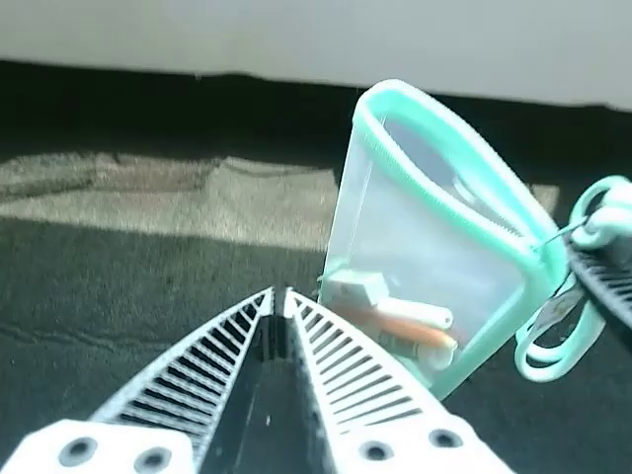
From the viewpoint, point (592,101) is farther than point (519,414) by approximately 16 cm.
The depth at point (269,89) is 52 cm.
The depth of point (18,33) is 45 cm.
Judging by eye, point (423,76) is 48 cm from the camera.
The distance from the camera to point (399,18) comes out to 42 cm.
